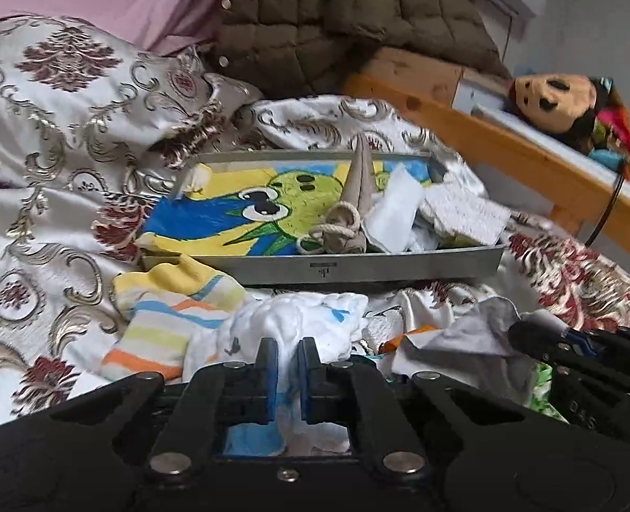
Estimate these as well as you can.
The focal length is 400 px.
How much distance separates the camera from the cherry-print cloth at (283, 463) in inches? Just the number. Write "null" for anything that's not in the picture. null
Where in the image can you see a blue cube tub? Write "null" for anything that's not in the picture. null
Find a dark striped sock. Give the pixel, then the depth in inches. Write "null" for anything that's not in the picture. null
